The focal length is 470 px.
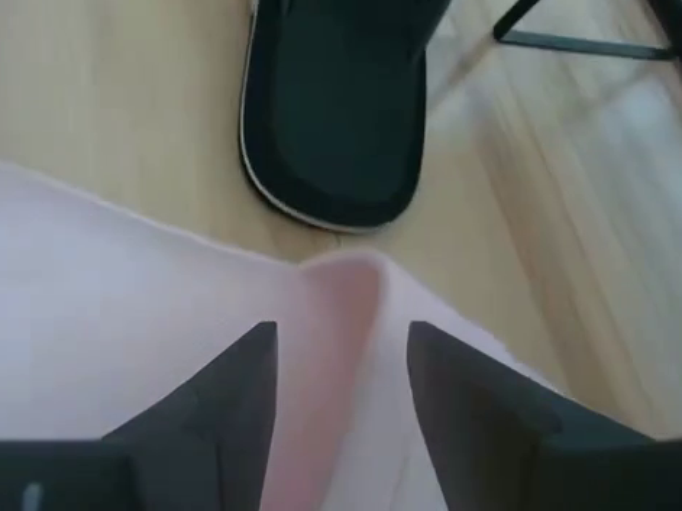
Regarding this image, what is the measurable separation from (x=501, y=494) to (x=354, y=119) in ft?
0.56

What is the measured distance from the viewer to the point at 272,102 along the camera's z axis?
19.3 cm

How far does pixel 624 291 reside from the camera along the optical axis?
11.00 inches

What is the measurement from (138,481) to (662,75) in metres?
0.48

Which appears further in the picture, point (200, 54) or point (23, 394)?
point (200, 54)

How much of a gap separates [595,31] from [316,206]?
12.48 inches

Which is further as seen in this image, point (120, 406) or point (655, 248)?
point (655, 248)

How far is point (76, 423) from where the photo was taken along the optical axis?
13.7 cm

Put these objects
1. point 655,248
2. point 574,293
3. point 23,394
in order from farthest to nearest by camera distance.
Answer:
point 655,248 → point 574,293 → point 23,394

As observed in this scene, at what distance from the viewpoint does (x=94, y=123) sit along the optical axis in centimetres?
17.4

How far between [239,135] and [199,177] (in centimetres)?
2.8

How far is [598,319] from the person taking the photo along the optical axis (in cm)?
26.2

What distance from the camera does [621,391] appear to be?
25.1 cm

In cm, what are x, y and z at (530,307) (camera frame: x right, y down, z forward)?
(9.4, 2.6, 24.3)

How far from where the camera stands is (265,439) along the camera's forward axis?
87 mm

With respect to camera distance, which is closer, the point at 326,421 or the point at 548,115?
the point at 326,421

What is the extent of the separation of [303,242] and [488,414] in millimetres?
133

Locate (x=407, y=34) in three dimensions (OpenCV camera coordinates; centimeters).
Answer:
(3.3, -11.2, 24.1)

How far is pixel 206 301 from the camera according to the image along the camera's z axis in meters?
0.17

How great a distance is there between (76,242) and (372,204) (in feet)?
0.38

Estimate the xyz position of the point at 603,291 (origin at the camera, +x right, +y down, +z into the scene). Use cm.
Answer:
(14.5, 2.0, 27.1)

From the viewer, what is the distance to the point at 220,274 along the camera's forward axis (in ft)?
0.57

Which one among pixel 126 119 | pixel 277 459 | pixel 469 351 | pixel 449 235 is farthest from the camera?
pixel 449 235
